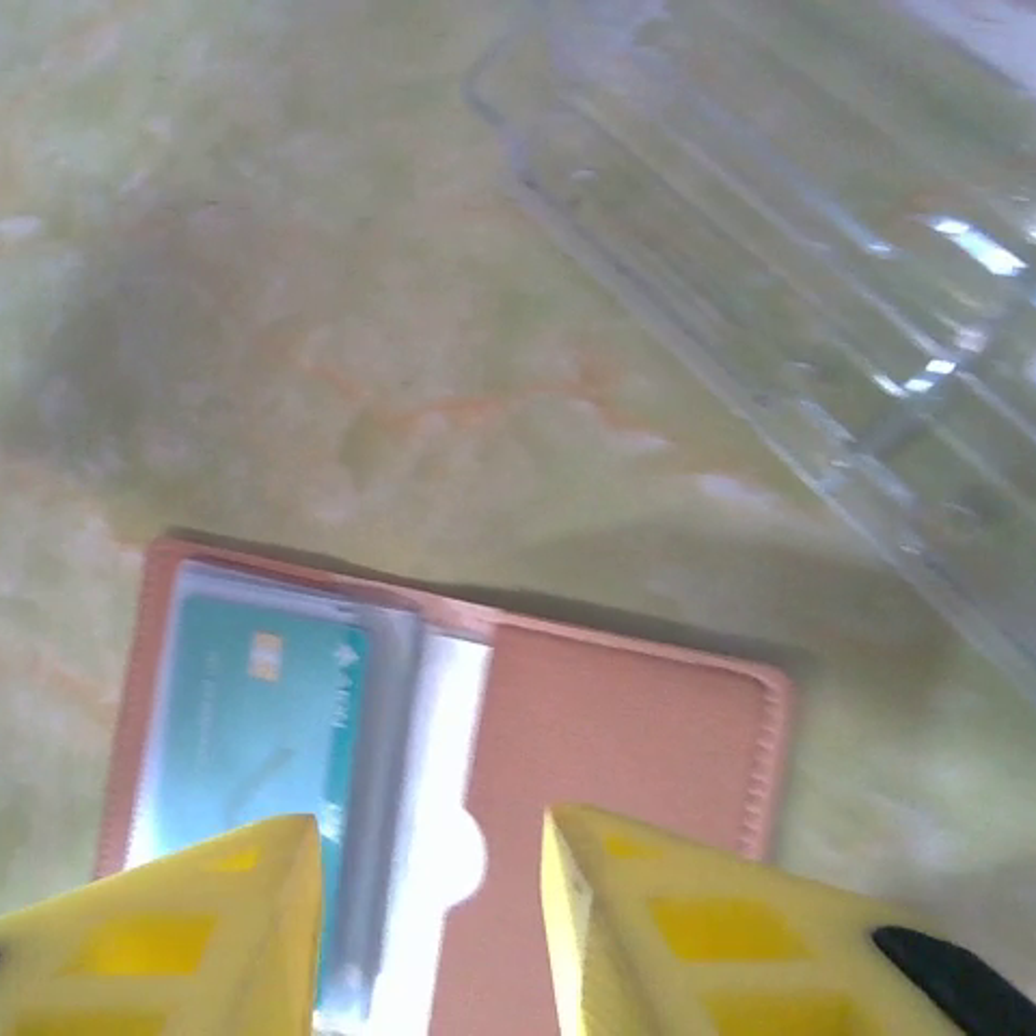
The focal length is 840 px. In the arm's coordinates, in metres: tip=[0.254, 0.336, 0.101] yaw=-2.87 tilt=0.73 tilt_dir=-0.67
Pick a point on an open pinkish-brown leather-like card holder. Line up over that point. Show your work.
Open pinkish-brown leather-like card holder: pixel (635, 724)
Going straight down, the gripper lands at: (628, 747)
Offset right in the picture ≈ 0.001 m
Offset up in the picture ≈ 0.005 m
Picture right, in the arm's axes = (cos(yaw), sin(yaw)) = (cos(-2.87), sin(-2.87)) = (-0.963, -0.268)
Picture up, in the arm's axes = (-sin(yaw), cos(yaw)) = (0.268, -0.963)
Move = offset right · picture right + offset up · picture up = 0.001 · (-0.963, -0.268) + 0.005 · (0.268, -0.963) = (0.000, -0.005) m
Target = tip + move = (0.254, 0.336) + (0.000, -0.005) = (0.254, 0.331) m
Distance to move = √(0.000² + (-0.005)²) = 0.005 m
Lined up before moving (within 0.02 m)? 0.005 < 0.02, so yes
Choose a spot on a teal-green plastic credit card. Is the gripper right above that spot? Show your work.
Teal-green plastic credit card: pixel (247, 724)
Going straight down, the gripper lands at: (628, 747)
Offset right in the picture ≈ -0.088 m
Offset up in the picture ≈ 0.004 m
Picture right, in the arm's axes = (cos(yaw), sin(yaw)) = (cos(-2.87), sin(-2.87)) = (-0.963, -0.268)
Picture up, in the arm's axes = (-sin(yaw), cos(yaw)) = (0.268, -0.963)
Move = offset right · picture right + offset up · picture up = -0.088 · (-0.963, -0.268) + 0.004 · (0.268, -0.963) = (0.086, 0.020) m
Target = tip + move = (0.254, 0.336) + (0.086, 0.020) = (0.340, 0.356) m
Distance to move = √(0.086² + 0.020²) = 0.088 m
Lined up (within 0.02 m)? 0.088 ≥ 0.02, so no
